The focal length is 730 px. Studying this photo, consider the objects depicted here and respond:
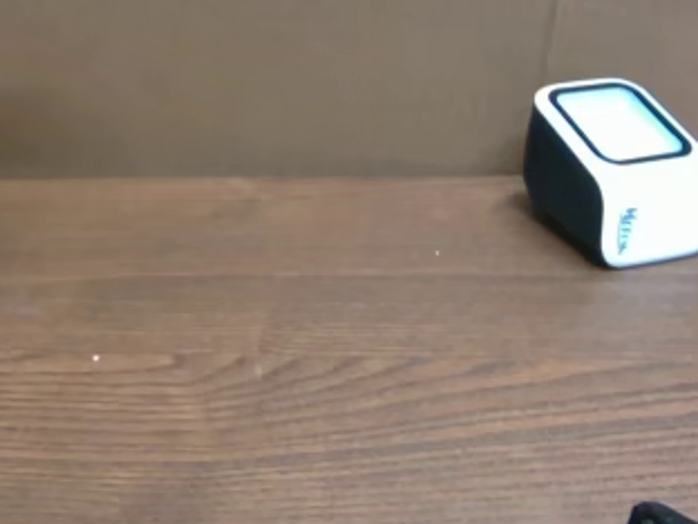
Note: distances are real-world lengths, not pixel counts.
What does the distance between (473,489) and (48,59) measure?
0.488 metres

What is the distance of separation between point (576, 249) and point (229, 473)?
0.302m

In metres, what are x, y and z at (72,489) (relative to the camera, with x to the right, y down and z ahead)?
(-0.123, 0.101, 0.310)

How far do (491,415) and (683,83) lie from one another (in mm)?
374

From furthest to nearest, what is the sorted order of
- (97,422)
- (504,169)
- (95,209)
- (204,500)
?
1. (504,169)
2. (95,209)
3. (97,422)
4. (204,500)

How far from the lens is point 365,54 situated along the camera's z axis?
0.590 meters

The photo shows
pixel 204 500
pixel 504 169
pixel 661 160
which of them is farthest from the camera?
pixel 504 169

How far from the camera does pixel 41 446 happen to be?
0.331 meters

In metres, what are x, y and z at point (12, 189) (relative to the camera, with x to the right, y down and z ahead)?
(-0.285, -0.062, 0.589)

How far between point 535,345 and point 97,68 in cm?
41.7

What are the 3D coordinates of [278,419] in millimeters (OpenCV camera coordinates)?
(-35, 78, 357)

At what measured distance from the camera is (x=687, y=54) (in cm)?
59.3

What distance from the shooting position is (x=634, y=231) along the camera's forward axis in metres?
0.485

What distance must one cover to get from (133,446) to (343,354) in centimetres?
12.7

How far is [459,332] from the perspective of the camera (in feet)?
1.400

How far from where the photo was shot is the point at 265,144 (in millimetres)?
628

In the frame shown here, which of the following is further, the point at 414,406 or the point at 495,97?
the point at 495,97

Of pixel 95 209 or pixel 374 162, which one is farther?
pixel 374 162

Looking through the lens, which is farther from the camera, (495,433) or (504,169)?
(504,169)

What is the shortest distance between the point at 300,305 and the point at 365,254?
0.251ft

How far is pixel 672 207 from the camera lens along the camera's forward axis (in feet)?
1.591

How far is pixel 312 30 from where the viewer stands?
1.901 feet

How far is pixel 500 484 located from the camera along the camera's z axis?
0.326 meters
